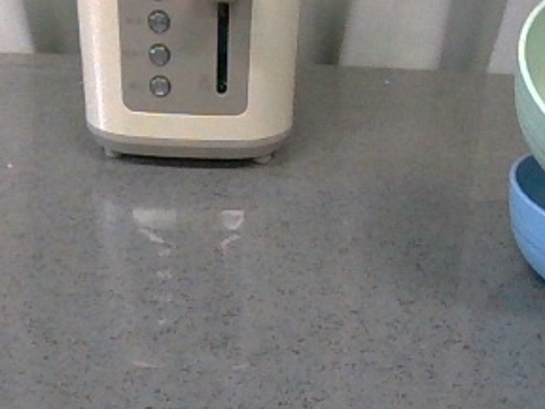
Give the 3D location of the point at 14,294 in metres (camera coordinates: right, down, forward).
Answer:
(-0.138, 0.048, 0.397)

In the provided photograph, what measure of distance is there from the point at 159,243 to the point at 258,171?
0.13 metres

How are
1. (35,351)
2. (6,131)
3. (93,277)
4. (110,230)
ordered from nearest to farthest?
(35,351), (93,277), (110,230), (6,131)

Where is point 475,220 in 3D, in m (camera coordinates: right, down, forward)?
(0.133, 0.011, 0.501)

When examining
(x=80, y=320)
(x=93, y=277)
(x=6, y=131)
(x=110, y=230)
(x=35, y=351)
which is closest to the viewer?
(x=35, y=351)

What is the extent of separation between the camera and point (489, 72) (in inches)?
32.61

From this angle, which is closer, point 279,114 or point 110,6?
point 110,6

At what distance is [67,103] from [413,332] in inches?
16.56

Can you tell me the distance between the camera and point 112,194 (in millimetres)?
515

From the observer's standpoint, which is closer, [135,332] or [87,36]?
[135,332]

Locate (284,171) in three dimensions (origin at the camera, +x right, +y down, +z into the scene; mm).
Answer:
(9, -23, 563)

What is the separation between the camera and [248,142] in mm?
536

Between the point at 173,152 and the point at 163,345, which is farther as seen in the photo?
the point at 173,152

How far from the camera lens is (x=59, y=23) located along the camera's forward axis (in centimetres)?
79.9

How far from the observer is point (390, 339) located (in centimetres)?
37.4

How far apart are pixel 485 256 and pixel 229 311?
16.6cm

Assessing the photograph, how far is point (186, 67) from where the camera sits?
0.51 meters

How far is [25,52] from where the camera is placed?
80.7 centimetres

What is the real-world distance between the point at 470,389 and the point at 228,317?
125 mm

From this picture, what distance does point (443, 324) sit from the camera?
0.39 m

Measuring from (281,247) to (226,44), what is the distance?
139mm

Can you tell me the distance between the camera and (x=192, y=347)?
36.0 cm

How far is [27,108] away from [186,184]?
0.696 ft
